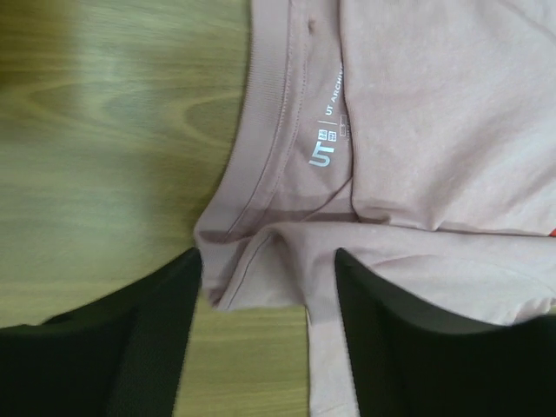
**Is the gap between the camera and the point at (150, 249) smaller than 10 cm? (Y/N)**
N

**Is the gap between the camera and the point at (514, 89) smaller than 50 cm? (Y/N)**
Y

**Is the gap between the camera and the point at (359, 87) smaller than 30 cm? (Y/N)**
Y

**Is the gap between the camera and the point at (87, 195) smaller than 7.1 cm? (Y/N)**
N

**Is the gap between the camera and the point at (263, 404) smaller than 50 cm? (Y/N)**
Y

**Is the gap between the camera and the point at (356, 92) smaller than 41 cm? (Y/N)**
Y

